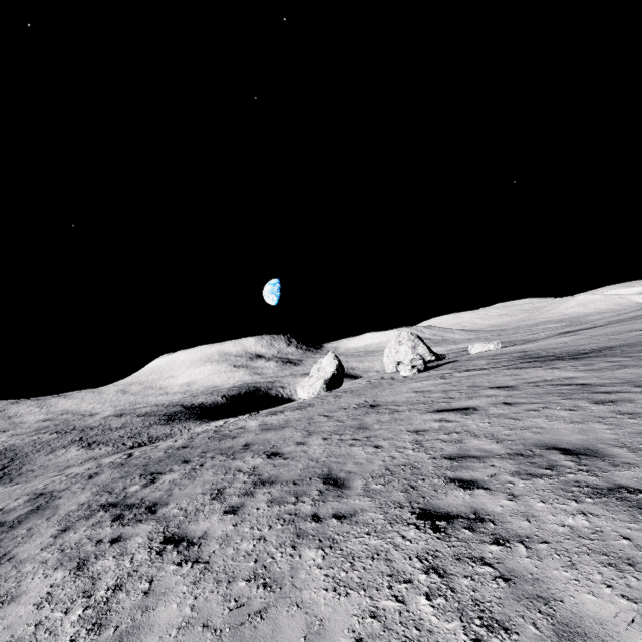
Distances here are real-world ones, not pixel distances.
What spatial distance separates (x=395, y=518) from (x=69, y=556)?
5613mm

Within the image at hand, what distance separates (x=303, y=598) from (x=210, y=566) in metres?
1.57

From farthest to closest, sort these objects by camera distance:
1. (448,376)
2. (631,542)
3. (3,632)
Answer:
1. (448,376)
2. (3,632)
3. (631,542)

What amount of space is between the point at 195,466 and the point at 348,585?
7.76 metres

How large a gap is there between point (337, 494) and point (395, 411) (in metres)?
6.48

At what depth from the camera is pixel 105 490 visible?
372 inches

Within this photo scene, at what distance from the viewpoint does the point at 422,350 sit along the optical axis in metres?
42.9

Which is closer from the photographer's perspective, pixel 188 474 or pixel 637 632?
pixel 637 632

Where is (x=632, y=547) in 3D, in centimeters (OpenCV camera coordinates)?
(301, 219, 311)

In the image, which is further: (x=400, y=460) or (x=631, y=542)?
(x=400, y=460)

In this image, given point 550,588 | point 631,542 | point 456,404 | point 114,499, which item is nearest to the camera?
point 550,588

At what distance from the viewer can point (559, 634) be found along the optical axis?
8.06 ft

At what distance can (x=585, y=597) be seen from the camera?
8.87 feet

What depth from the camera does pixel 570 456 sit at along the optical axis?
5.13 meters

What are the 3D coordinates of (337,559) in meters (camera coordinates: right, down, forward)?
(0.20, 2.85, 3.84)

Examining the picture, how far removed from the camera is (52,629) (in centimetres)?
372

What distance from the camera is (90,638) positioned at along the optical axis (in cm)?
342

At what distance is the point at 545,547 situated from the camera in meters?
3.34

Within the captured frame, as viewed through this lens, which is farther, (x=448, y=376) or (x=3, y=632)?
(x=448, y=376)

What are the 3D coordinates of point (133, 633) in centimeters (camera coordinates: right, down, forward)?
(-195, 325, 334)

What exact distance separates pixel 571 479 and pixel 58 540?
914 centimetres

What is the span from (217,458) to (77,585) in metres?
5.75

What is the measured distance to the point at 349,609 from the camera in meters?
3.10
